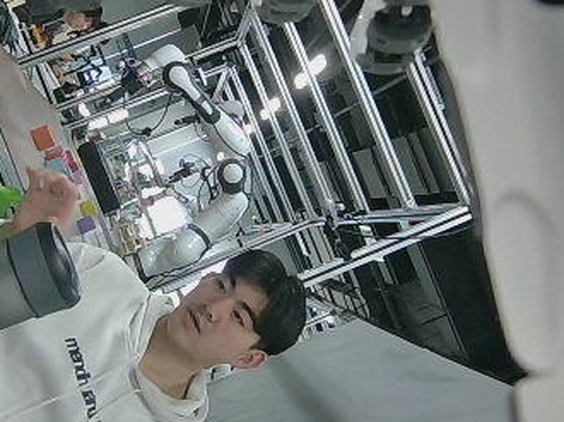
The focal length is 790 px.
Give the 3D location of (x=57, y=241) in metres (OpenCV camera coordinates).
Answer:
(-0.182, 0.025, 0.629)

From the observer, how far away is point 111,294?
1.386 meters

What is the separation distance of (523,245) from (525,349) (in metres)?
0.011

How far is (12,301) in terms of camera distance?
60.9 cm

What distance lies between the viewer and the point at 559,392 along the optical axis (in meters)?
0.083

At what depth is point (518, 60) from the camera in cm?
7.9

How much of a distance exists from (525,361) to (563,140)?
24mm

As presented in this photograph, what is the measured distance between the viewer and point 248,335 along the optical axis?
1.368 metres

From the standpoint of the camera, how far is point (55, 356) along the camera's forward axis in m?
1.319

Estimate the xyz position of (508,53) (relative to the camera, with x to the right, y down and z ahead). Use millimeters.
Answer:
(22, -16, 79)

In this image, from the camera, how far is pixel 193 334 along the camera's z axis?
4.485 feet

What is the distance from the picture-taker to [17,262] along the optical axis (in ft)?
1.991

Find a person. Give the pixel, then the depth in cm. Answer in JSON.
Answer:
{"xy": [137, 395], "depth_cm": 136.1}
